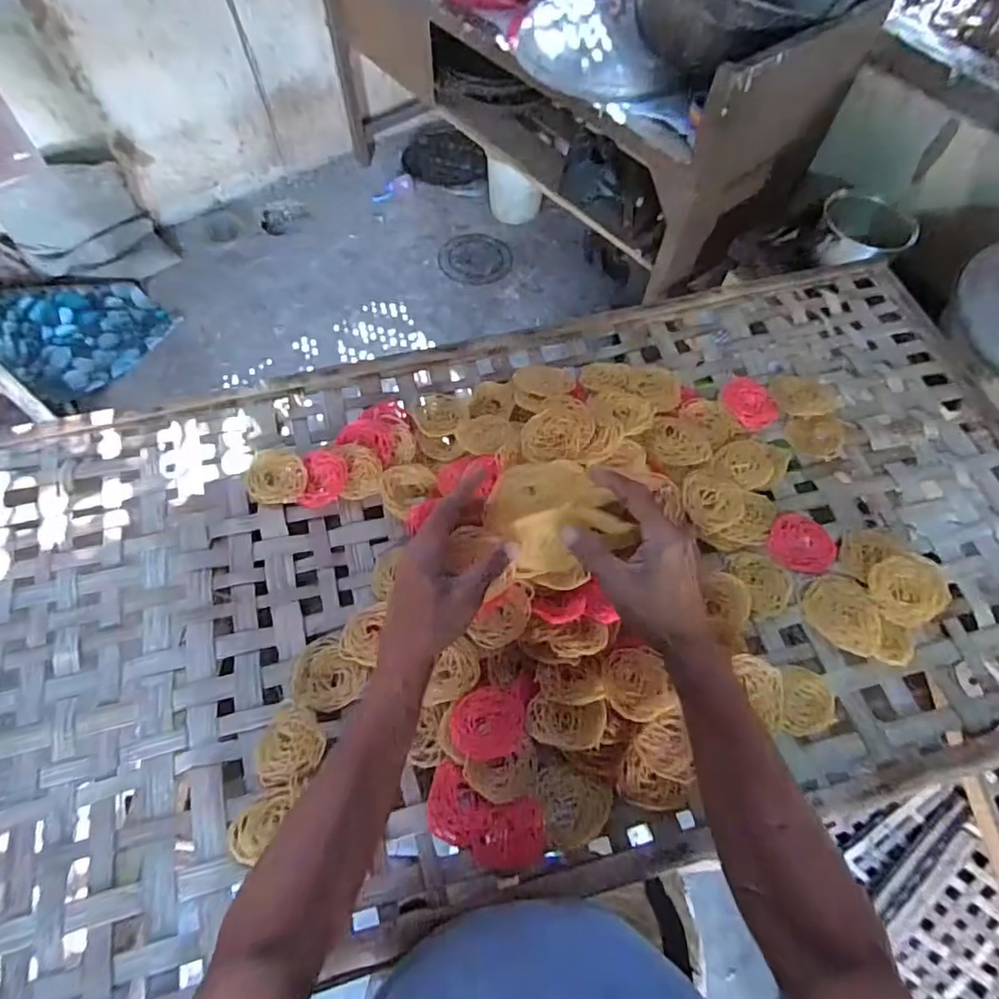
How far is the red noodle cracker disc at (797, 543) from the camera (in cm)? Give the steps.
Opposite edges: (766, 544), (836, 544)
True span: about 7.6 cm
Span in pixels = 836 - 766 = 70 px
Focal length: about 580 px
Distance = focal length * true span / span in pixels = 580 * 7.6 / 70 = 63.0 cm
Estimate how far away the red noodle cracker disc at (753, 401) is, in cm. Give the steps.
Opposite edges: (727, 381), (772, 425)
True span: about 7.8 cm
Span in pixels = sqrt((772 - 727)^2 + (425 - 381)^2) = 63 px
Distance = focal length * true span / span in pixels = 580 * 7.8 / 63 = 71.8 cm
